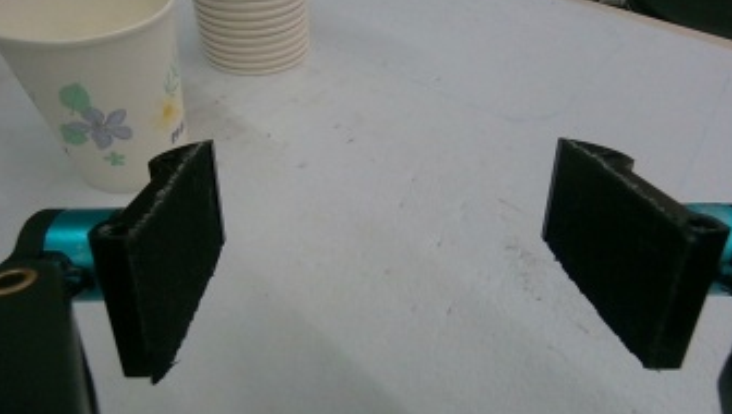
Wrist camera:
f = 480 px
Measured from the camera, pixel (689, 68) is 33.1 cm away.
The distance between the lens and pixel (441, 371) is 16.6 cm.
As far as I can tell, pixel (537, 282) is 19.6 cm from the camera.
